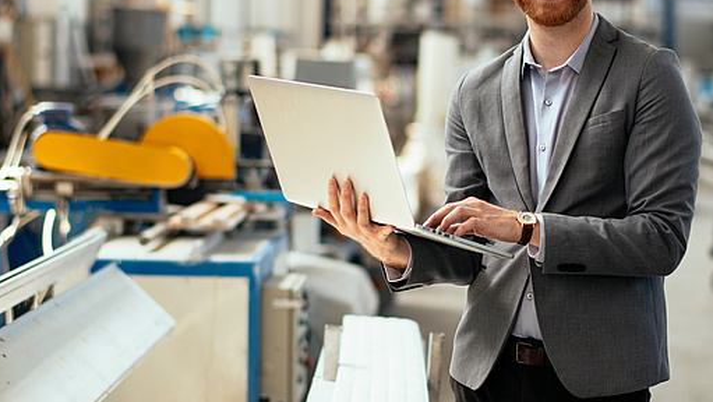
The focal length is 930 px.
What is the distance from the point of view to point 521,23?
13.9 m

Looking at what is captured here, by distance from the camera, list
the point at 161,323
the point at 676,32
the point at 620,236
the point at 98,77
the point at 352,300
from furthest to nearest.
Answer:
the point at 676,32 → the point at 98,77 → the point at 352,300 → the point at 161,323 → the point at 620,236

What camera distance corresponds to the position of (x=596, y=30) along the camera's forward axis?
143 cm

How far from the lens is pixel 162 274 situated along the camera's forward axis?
257 centimetres

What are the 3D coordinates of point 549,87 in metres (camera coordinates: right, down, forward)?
(0.30, -0.18, 1.46)

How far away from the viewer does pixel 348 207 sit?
135cm

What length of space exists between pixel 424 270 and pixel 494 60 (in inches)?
14.6

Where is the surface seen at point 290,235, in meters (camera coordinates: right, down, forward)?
(-0.28, 0.15, 4.03)

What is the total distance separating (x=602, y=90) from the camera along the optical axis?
137cm

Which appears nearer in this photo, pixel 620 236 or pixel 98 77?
pixel 620 236

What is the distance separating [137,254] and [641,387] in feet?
5.29

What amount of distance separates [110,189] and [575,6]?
1627 mm

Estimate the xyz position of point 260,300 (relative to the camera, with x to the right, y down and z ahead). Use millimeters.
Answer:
(-269, 279, 2636)

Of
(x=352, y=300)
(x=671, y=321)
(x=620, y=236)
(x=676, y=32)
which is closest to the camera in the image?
(x=620, y=236)

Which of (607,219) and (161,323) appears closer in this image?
(607,219)

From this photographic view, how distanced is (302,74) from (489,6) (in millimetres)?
10563

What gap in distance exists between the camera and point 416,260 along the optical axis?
1438 mm

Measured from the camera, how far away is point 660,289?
4.80ft

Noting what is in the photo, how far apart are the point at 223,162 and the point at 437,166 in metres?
4.22

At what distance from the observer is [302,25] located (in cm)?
1802

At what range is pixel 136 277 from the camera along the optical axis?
101 inches

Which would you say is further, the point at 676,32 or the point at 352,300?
the point at 676,32

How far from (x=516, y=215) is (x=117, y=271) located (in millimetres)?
1045
